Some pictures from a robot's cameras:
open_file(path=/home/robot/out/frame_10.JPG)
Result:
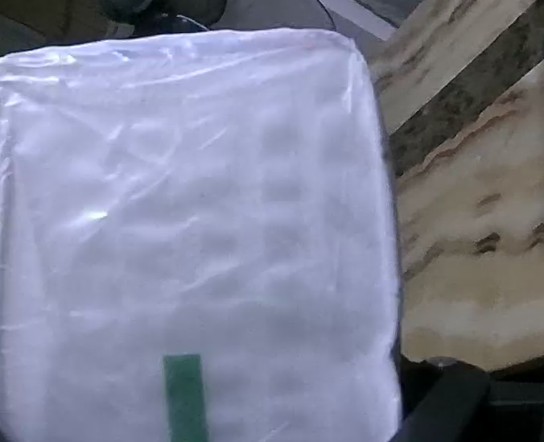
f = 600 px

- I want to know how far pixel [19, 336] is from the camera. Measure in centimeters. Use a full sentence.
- Pixel [19, 336] has a depth from the camera of 8.6 centimetres.
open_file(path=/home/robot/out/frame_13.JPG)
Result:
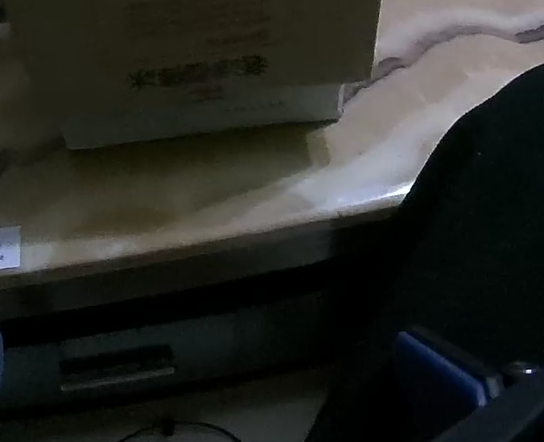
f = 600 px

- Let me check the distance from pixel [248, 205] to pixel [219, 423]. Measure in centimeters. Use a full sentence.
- Pixel [219, 423] lies at a distance from pixel [248, 205] of about 40.1 centimetres.
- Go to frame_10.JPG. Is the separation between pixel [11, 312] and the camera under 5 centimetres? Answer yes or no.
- No
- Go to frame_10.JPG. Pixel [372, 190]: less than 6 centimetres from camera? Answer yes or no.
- No
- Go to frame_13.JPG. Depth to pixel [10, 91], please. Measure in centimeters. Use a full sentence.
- Pixel [10, 91] lies at roughly 48.2 centimetres from the camera.
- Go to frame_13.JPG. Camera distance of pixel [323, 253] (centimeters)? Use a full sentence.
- Pixel [323, 253] appears at a camera distance of 44.9 centimetres.
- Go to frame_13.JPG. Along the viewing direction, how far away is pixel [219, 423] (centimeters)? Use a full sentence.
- Relative to the camera, pixel [219, 423] sits at a depth of 71.8 centimetres.
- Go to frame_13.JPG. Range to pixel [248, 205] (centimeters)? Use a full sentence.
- Pixel [248, 205] appears at a camera distance of 41.7 centimetres.
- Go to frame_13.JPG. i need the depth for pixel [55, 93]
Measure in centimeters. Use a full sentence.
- The estimated depth of pixel [55, 93] from the camera is 35.6 centimetres.
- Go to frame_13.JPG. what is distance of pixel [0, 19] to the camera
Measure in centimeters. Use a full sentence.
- The estimated depth of pixel [0, 19] from the camera is 54.9 centimetres.
